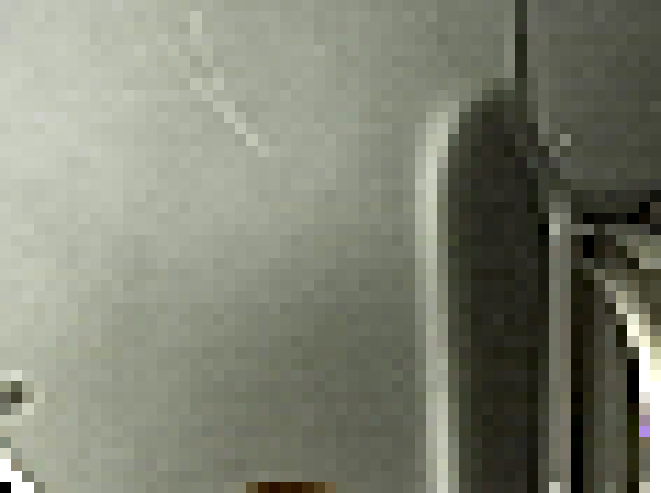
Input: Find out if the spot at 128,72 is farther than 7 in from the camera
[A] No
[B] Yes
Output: [B] Yes
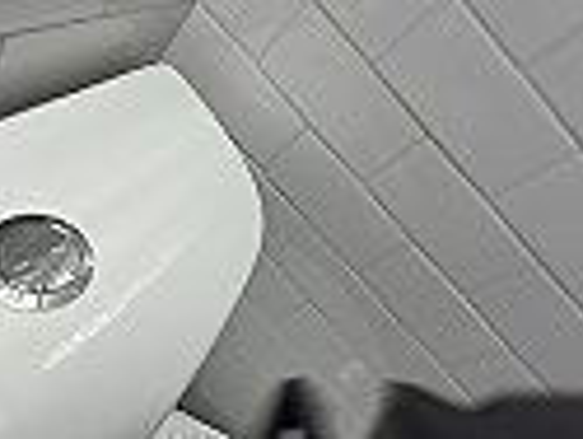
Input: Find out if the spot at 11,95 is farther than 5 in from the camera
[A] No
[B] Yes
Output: [B] Yes
